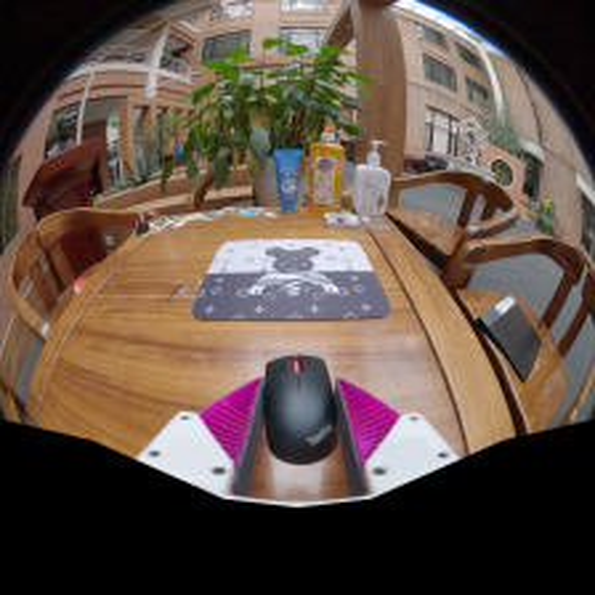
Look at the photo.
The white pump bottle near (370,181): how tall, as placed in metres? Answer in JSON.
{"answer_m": 0.132}
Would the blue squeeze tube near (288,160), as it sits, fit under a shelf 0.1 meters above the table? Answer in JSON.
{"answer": false}
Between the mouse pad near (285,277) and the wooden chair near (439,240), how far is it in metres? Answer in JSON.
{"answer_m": 0.850}
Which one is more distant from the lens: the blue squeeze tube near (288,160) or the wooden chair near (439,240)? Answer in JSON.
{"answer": "wooden chair"}
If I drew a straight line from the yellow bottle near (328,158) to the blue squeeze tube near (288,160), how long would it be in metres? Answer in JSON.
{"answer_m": 0.091}
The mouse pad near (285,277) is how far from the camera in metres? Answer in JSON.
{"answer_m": 0.332}
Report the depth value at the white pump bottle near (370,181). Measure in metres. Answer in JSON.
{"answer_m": 0.490}
